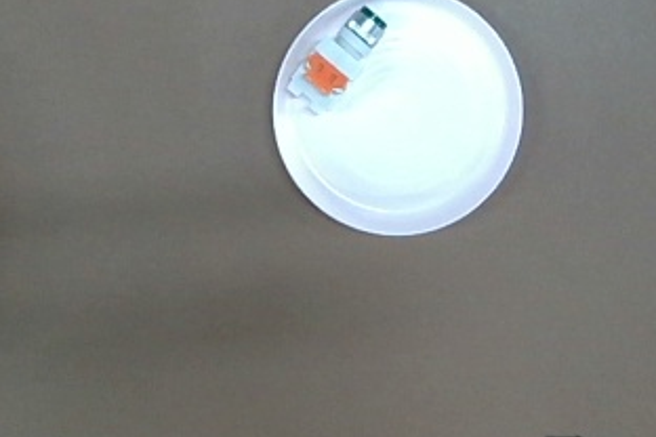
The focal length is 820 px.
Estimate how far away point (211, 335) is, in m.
0.638
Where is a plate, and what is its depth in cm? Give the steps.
Position in the image: (411, 150)
Edges: (274, 110), (522, 110)
Size in the image = 522 - 274 = 248 px
Actual size ≈ 18.5 cm
Depth = focal length × actual size / size in the image = 820 × 18.5 / 248 = 61.2 cm
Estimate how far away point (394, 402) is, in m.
0.640
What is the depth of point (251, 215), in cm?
62.9
